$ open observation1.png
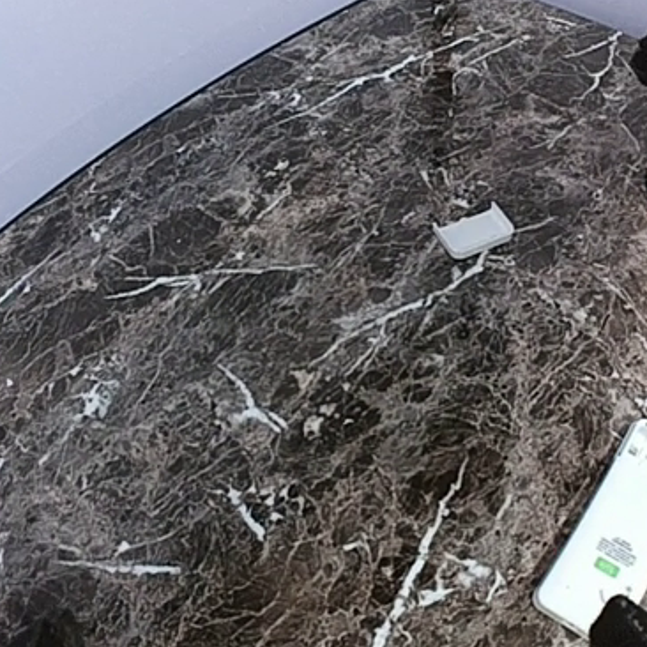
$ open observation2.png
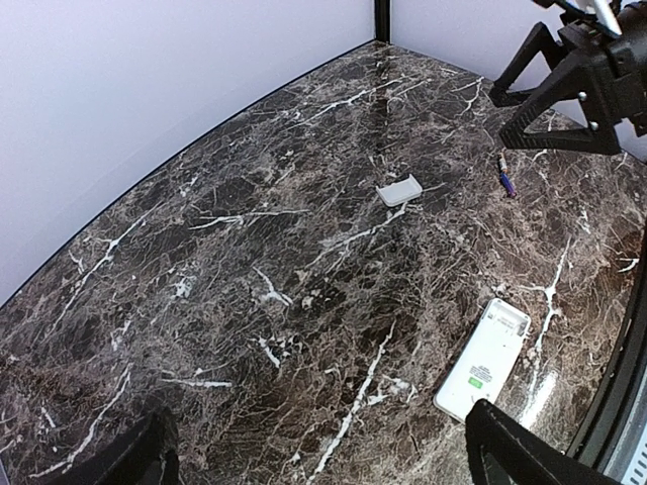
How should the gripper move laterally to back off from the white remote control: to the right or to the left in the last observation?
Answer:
left
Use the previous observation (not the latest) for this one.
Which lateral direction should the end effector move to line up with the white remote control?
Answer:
right
